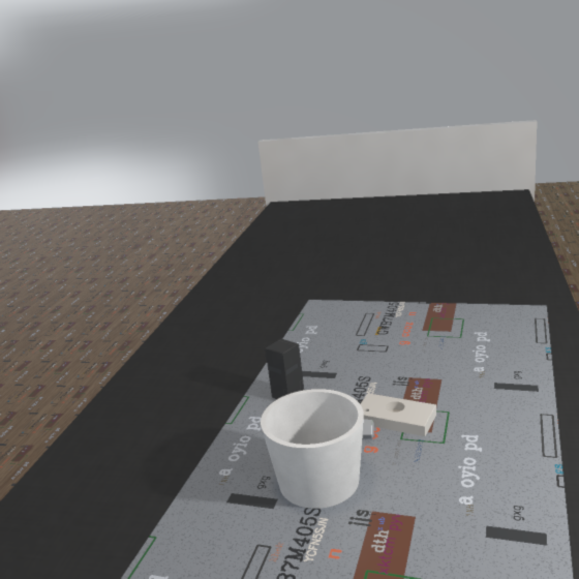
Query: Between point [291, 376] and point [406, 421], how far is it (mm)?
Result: 132
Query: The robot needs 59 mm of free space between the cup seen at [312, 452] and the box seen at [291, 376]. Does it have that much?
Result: Yes.
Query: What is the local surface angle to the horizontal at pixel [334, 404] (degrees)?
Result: 83
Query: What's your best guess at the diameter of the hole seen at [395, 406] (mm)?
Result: 19
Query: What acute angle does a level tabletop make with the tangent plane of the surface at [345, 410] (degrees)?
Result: 83
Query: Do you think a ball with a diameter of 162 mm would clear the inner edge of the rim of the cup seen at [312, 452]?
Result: No.
